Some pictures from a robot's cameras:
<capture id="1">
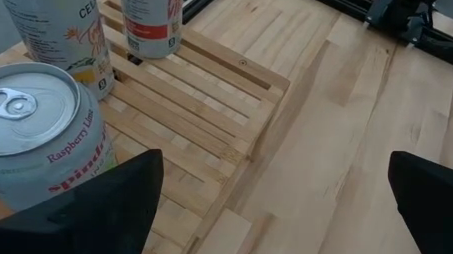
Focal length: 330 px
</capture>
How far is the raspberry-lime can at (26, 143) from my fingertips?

Around 117 mm

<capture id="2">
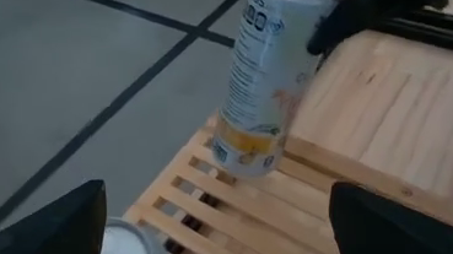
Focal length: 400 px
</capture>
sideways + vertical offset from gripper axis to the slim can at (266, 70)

37 mm to the right, then 8 mm up

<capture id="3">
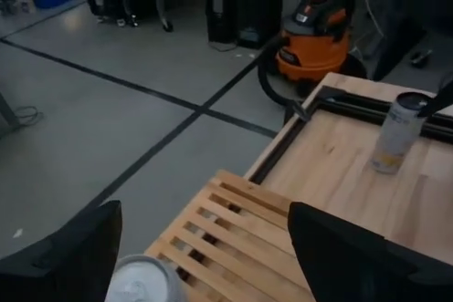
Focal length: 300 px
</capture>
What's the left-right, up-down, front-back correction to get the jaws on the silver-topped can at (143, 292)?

39 mm to the left, then 94 mm down, then 63 mm forward

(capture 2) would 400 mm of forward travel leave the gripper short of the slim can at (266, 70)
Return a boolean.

False

